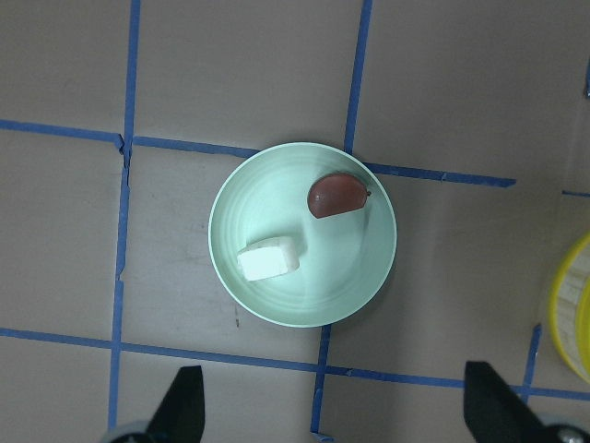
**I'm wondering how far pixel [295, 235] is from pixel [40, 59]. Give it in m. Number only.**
0.337

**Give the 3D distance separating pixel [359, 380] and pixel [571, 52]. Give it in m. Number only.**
0.430

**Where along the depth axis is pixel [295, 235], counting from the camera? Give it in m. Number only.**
0.482

